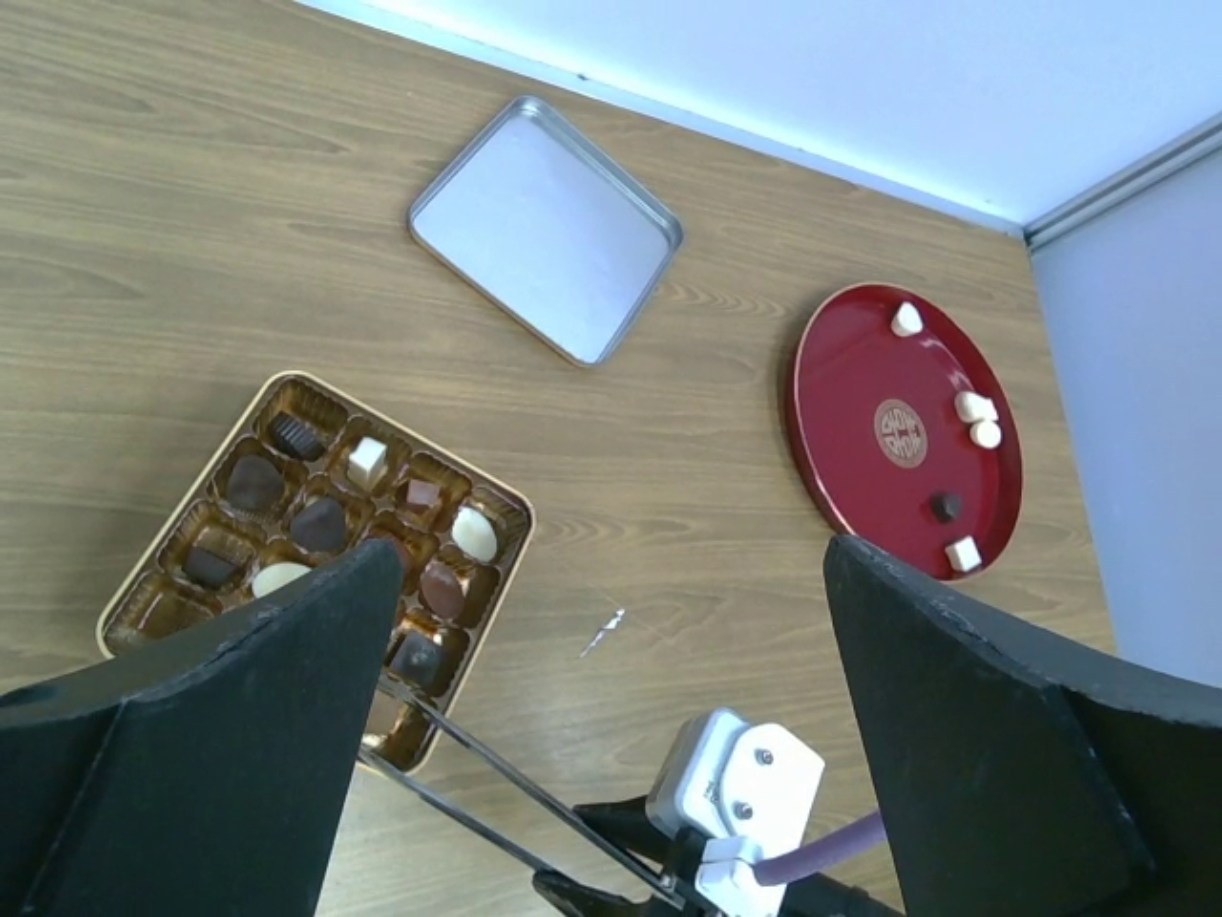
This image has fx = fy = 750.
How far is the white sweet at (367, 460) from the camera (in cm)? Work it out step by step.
Physical size ~ 2.9 cm
Endpoints: (354, 482), (380, 442)
Apparent size = sqrt((380 - 354)**2 + (482 - 442)**2) = 48 px
Depth = focal length * physical size / apparent size = 750 * 2.9 / 48 = 45.3 cm
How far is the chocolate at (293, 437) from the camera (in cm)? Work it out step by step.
Physical size ~ 3.4 cm
Endpoints: (271, 423), (321, 455)
Apparent size = sqrt((321 - 271)**2 + (455 - 423)**2) = 59 px
Depth = focal length * physical size / apparent size = 750 * 3.4 / 59 = 43.2 cm
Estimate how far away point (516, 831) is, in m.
0.477
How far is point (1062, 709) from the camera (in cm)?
7.1
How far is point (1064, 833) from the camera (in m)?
0.071
